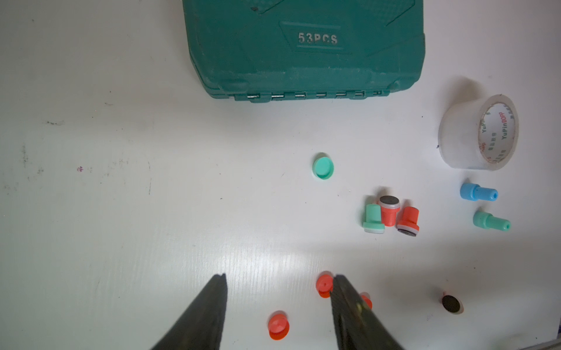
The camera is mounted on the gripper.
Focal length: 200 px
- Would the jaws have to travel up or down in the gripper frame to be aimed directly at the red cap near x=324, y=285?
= down
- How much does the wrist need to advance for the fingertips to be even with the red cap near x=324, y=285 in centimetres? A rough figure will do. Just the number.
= 11
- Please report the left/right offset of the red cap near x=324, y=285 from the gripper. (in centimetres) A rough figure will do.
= right by 6
